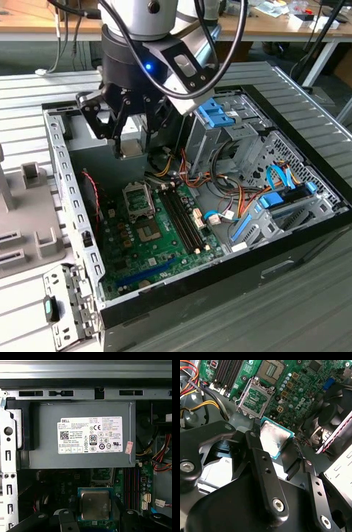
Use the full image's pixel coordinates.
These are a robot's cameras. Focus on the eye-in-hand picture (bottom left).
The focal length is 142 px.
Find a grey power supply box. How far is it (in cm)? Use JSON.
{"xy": [79, 431], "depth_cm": 16.9}
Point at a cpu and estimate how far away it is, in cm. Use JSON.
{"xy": [95, 504], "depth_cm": 15.1}
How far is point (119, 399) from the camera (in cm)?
16.0
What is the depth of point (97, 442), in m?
0.170
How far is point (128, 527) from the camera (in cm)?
8.9
